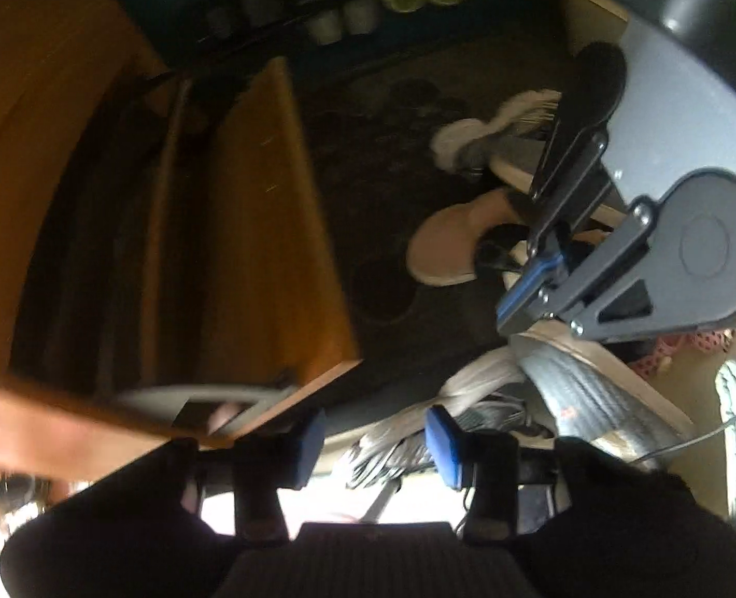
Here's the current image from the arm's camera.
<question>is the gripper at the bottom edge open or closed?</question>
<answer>Open, pads apart</answer>
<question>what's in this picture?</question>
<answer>A wrist-camera view of two robot grippers near some shoes on a dark surface, with an orange-brown wooden piece of furniture on the left.</answer>
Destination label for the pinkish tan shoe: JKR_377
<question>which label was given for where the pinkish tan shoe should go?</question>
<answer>The destination label is JKR_377.</answer>
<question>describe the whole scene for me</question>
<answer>The camera looks past a black gripper with blue pads at the bottom, and a grey and black robot arm reaches in from the right. Several shoes in pinkish tan, grey and off-white lie on or beside a dark surface. Orange-brown wooden furniture takes up the left side, and bright light comes in at the bottom.</answer>
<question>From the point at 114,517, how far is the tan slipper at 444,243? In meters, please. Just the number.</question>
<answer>0.483</answer>
